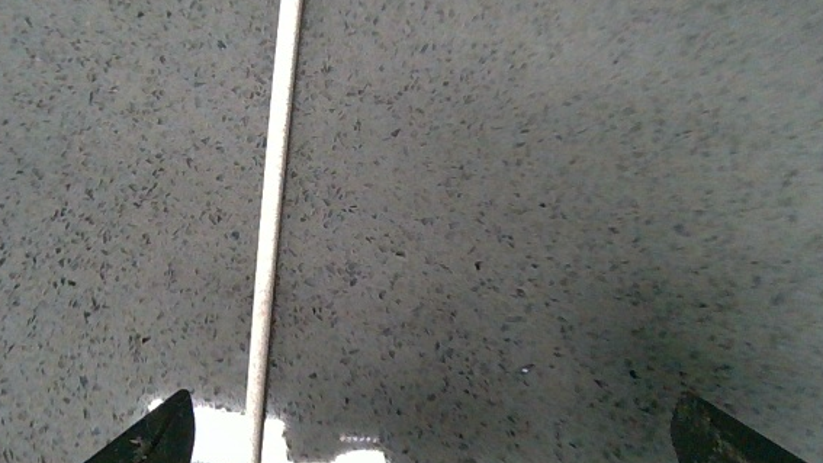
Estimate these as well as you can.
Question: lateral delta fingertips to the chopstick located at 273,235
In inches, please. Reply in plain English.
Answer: Should be 1.7 inches to the left.

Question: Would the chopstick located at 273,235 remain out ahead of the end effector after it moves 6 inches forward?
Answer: nope

